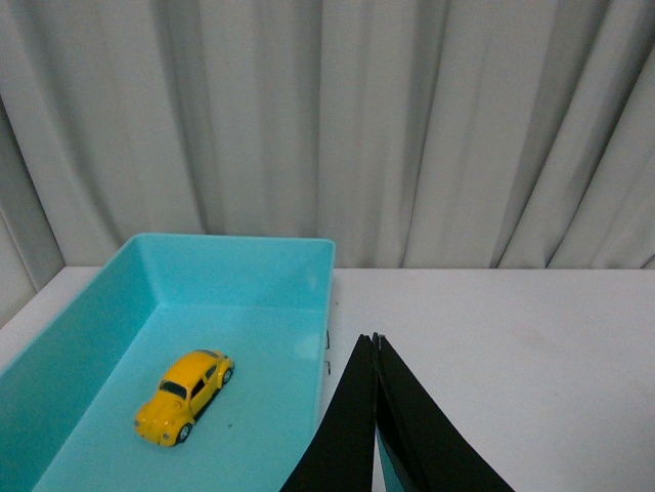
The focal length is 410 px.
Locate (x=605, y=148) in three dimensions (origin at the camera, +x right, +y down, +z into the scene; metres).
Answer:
(0.356, -0.133, 0.517)

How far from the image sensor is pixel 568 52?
18.19 inches

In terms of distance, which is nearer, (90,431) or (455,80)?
(90,431)

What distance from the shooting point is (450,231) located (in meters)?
0.572

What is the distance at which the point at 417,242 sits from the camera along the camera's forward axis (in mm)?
585

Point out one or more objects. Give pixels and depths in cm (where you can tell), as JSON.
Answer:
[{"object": "yellow beetle toy", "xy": [184, 395], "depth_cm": 36.5}, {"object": "turquoise bin", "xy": [235, 263]}]

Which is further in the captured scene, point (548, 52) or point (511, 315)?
point (511, 315)

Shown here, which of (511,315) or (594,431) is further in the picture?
(511,315)

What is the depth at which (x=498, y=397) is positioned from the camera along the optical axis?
0.424 meters

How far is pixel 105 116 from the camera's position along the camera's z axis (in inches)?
19.19

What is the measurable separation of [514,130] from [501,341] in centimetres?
25.3

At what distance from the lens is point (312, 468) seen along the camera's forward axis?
2.39 inches

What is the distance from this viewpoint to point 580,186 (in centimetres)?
54.3

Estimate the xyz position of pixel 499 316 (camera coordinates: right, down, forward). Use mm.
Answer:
(223, 83, 527)

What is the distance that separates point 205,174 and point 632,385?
55.6 cm

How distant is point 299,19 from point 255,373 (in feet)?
1.252

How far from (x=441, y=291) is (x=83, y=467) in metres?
0.447

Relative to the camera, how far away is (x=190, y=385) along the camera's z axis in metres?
0.369
